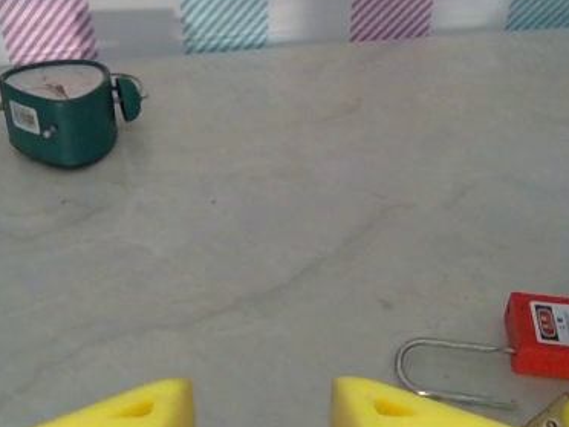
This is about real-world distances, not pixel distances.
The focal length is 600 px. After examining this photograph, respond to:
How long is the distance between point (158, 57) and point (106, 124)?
0.176 m

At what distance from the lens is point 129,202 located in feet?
1.361

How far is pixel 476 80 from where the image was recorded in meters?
0.553

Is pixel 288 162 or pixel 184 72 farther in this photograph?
pixel 184 72

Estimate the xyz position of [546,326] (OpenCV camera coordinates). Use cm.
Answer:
(13.1, 5.6, 30.7)

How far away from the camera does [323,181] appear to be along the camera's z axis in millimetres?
434

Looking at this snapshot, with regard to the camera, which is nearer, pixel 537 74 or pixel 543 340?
pixel 543 340

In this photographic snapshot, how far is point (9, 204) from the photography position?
413mm

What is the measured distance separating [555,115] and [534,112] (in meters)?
0.017

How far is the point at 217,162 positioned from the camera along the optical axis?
1.482ft

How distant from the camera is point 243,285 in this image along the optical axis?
35.5 centimetres

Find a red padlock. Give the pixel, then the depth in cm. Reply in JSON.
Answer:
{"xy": [560, 337], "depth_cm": 30.2}

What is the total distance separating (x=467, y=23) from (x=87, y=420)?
655 mm

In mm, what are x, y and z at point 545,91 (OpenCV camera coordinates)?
(232, -109, 539)

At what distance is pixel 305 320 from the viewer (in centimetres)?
33.6

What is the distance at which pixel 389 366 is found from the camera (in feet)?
1.026

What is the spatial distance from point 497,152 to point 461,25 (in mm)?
243

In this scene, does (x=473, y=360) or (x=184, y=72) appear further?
(x=184, y=72)
